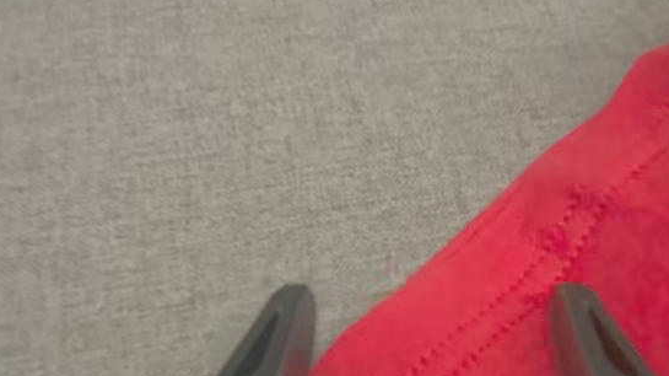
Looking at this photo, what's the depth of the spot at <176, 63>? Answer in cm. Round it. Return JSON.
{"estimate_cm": 14}

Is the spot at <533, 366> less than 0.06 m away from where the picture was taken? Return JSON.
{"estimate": false}

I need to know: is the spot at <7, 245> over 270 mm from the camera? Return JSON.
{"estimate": false}

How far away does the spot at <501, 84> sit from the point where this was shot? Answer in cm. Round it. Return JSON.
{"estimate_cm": 14}

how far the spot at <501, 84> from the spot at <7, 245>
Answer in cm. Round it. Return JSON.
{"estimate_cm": 10}

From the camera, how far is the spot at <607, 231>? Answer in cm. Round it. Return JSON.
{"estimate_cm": 11}

